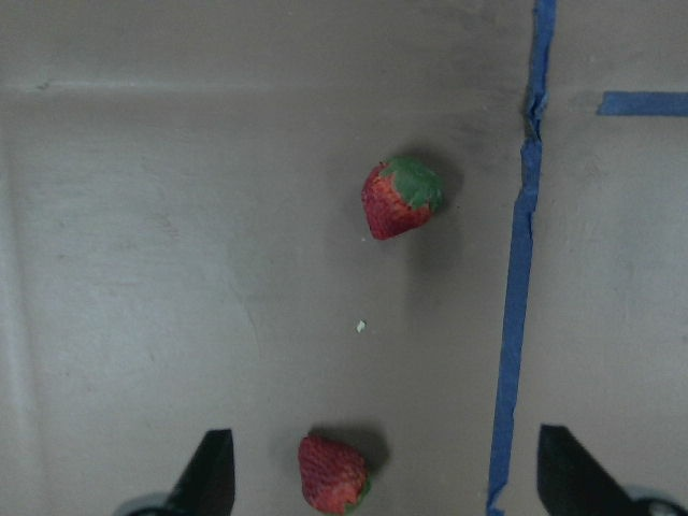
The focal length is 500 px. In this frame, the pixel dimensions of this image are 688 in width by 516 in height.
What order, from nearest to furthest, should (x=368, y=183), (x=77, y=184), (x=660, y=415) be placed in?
(x=368, y=183) → (x=77, y=184) → (x=660, y=415)

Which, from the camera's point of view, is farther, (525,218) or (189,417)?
(189,417)

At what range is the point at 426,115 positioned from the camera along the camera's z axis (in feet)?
0.709

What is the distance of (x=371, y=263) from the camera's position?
9.11 inches

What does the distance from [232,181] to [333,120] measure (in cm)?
5.2

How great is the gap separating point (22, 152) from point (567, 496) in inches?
9.71

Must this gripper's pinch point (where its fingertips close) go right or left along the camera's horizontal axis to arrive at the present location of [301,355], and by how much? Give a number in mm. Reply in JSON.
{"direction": "left", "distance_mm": 34}

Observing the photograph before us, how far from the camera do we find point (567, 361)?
241 mm

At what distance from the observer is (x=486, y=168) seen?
221 mm

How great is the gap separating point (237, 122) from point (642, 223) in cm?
18.7

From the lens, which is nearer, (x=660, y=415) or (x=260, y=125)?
(x=260, y=125)

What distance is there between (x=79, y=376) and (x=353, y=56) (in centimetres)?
20.0

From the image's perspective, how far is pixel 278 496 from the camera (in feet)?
0.858

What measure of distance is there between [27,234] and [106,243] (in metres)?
0.037

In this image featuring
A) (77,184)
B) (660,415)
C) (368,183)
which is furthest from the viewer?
(660,415)

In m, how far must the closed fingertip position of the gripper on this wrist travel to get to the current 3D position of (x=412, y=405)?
0.091

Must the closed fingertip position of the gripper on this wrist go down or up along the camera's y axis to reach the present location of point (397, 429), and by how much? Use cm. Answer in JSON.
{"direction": "down", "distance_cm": 2.8}

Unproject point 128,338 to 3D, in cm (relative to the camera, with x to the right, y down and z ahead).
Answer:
(-10.5, 3.8, 24.1)

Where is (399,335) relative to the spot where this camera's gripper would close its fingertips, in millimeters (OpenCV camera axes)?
(14, -21, 79)

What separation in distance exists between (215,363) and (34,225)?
0.344ft

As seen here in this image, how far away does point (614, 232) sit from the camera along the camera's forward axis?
0.226m

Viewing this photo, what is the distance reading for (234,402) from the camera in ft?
0.816

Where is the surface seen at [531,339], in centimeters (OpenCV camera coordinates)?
(8.9, 3.8, 23.9)

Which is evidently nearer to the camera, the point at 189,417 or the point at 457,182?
the point at 457,182

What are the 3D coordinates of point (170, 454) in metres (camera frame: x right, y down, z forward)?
(-0.090, 0.100, 0.256)

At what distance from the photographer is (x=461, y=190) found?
0.223 meters

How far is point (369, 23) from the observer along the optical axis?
20.8 centimetres
